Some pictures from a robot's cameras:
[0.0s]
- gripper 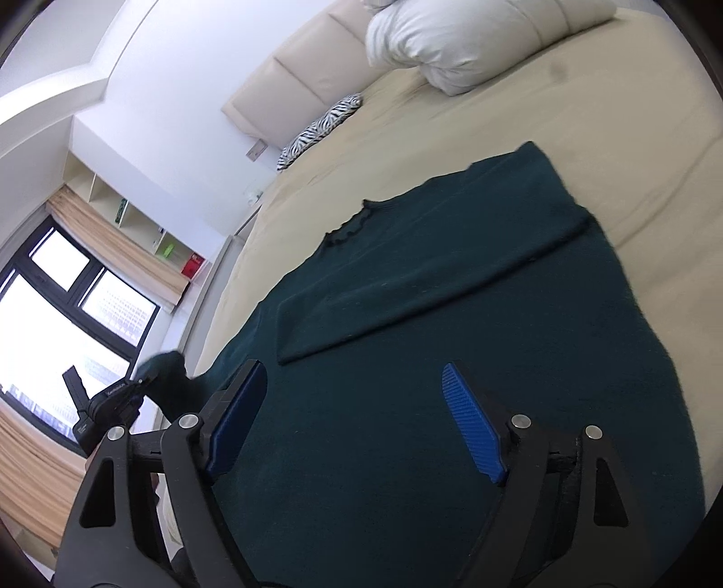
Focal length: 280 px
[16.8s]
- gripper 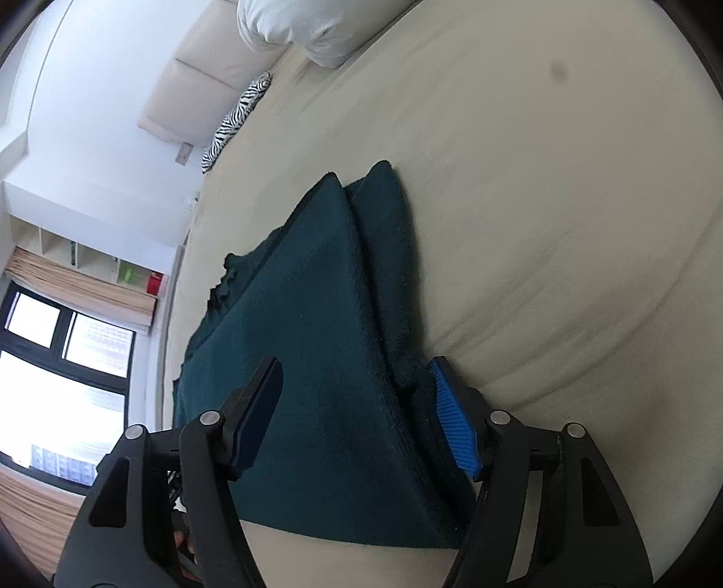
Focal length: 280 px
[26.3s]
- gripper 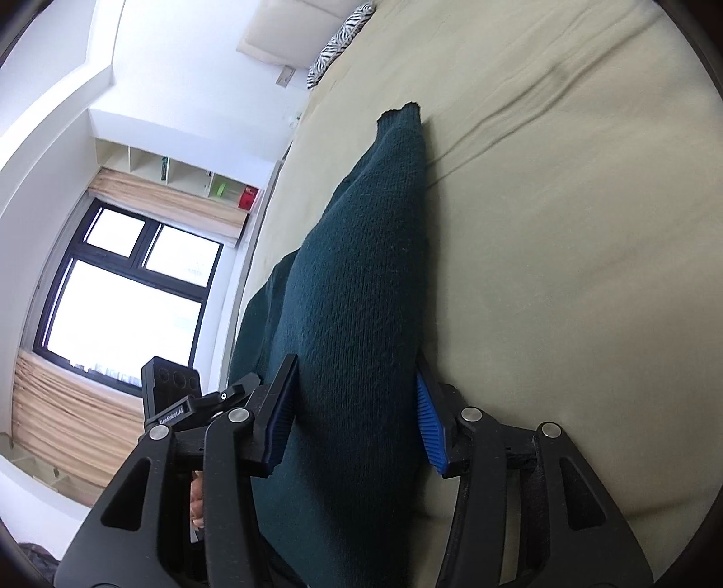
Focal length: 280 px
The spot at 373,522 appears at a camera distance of 9.5 cm.
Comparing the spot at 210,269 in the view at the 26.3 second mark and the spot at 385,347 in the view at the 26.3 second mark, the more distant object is the spot at 210,269 in the view at the 26.3 second mark.
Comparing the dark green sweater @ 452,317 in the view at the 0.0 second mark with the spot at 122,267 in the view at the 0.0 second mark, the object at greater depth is the spot at 122,267 in the view at the 0.0 second mark.
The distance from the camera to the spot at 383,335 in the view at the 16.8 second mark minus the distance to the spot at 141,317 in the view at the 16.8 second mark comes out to -218.1 cm.
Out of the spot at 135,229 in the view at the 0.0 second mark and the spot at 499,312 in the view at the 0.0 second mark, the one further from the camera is the spot at 135,229 in the view at the 0.0 second mark.
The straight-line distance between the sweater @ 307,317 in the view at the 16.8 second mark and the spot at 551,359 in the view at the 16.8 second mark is 13.3 cm.
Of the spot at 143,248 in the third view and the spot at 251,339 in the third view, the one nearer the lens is the spot at 251,339 in the third view.
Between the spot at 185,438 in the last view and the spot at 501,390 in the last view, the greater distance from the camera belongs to the spot at 501,390 in the last view.
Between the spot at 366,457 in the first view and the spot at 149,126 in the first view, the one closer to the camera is the spot at 366,457 in the first view.
